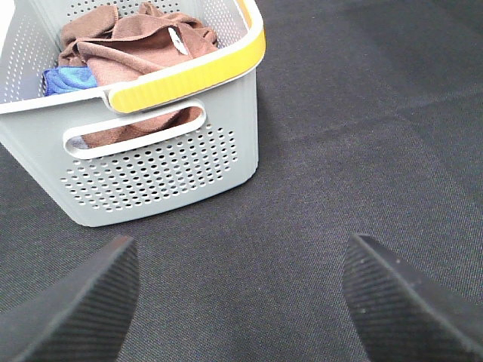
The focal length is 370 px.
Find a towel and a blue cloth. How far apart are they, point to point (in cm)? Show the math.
Towel: pixel (143, 46), depth ≈ 51.4 cm
Blue cloth: pixel (66, 78), depth ≈ 48.3 cm
Offset in the image plane ≈ 10.5 cm
Depth offset = 51.4 - 48.3 = 3.1 cm
Total distance = sqrt(offset in the image plane^2 + depth offset^2) = sqrt(10.5^2 + 3.1^2) = 10.9 cm
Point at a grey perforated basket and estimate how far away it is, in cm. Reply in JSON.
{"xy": [162, 169], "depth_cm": 37.2}
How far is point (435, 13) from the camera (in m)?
0.644
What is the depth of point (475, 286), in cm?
34.4
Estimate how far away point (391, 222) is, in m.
0.395
